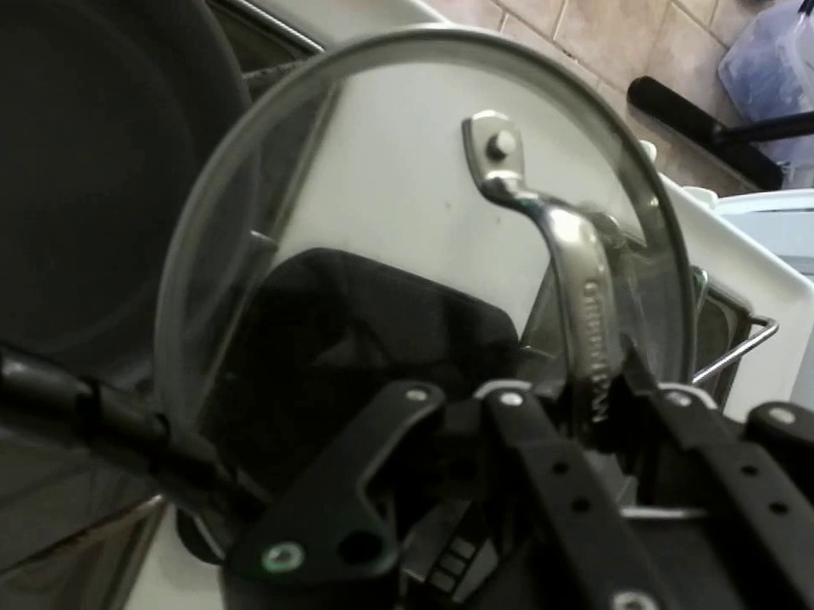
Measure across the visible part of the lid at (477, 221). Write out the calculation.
Real size: about 14.3 cm
Opposite edges: (160, 305), (656, 175)
Apparent size = sqrt((656 - 160)^2 + (305 - 175)^2) = 513 px
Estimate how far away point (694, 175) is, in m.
1.71
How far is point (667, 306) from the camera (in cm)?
20.4
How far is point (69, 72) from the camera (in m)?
0.27
